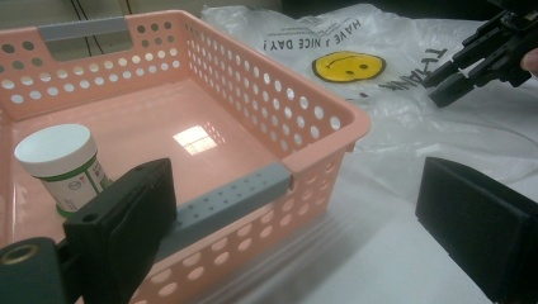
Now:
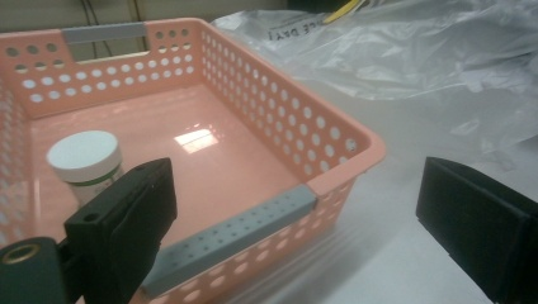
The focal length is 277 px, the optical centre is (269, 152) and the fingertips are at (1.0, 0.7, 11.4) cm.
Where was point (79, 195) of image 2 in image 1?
[52, 191]
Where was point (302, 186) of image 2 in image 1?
[276, 164]
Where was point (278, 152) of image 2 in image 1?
[266, 140]
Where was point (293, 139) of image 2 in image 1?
[279, 124]
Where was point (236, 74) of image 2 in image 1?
[220, 63]
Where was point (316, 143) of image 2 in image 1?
[301, 126]
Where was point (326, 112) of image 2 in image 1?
[308, 90]
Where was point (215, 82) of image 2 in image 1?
[201, 75]
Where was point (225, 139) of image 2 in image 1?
[214, 132]
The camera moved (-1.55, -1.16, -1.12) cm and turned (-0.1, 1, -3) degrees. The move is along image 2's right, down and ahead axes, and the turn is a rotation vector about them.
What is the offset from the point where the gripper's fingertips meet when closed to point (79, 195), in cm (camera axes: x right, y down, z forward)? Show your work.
Same point in image 1: (52, 191)
Lens distortion: small
Without the rotation = (52, 191) rotated by (0.1, -1, 3) degrees = (42, 179)
Parallax in x = 42 - 79 = -37 px
Pixels from centre = 42 - 269 = -227 px
Depth = (focal length * move right - pixels from centre * move ahead) / parallax = (277 * (-1.55) - (-227) * (-1.12)) / (-37) = (-429.35 - 254.24) / (-37) = -683.59 / (-37) = 18.5 cm
Right of the camera ≈ -12.9 cm
Down from the camera ≈ 2.9 cm
From the fingertips = (right, down, depth) - fingertips = (-12.9, 2.9, 18.5) - (1.0, 0.7, 11.4) = (-13.9, 2.2, 7.1) cm
Would closing now pinch that exact spot? no
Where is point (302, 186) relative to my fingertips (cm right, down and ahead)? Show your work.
Same point in image 1: (276, 164)
Lens distortion: small
Without the rotation = (276, 164) rotated by (0.1, -1, 3) degrees = (271, 164)
Parallax in x = 271 - 302 = -31 px
Pixels from centre = 271 - 269 = 2 px
Depth = (focal length * move right - pixels from centre * move ahead) / parallax = (277 * (-1.55) - 2 * (-1.12)) / (-31) = (-429.35 - (-2.24)) / (-31) = -427.11 / (-31) = 13.8 cm
Right of the camera = (x - centre x) * depth / focal length = (302 - 269) * 13.8 / 277 = 1.6 cm
Down from the camera = (y - centre y) * depth / focal length = (186 - 152) * 13.8 / 277 = 1.7 cm
From the fingertips = (right, down, depth) - fingertips = (1.6, 1.7, 13.8) - (1.0, 0.7, 11.4) = (0.6, 1.0, 2.4) cm
Would closing now pinch that exact spot? no
